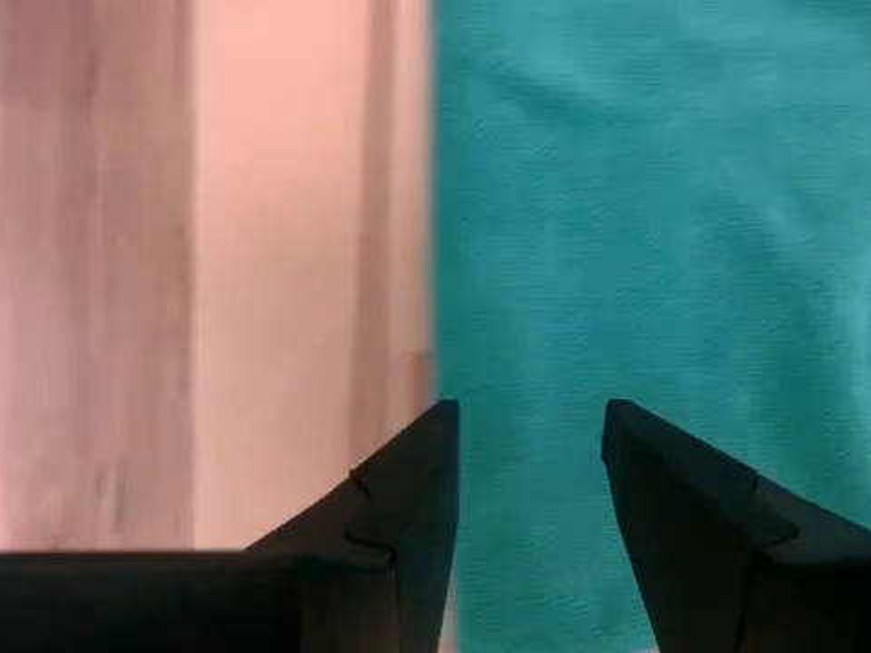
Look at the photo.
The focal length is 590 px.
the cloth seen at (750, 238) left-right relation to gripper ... right
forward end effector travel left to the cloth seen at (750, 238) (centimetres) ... 2.8
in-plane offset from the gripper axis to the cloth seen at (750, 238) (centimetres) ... 4.6 to the right / 3.0 up
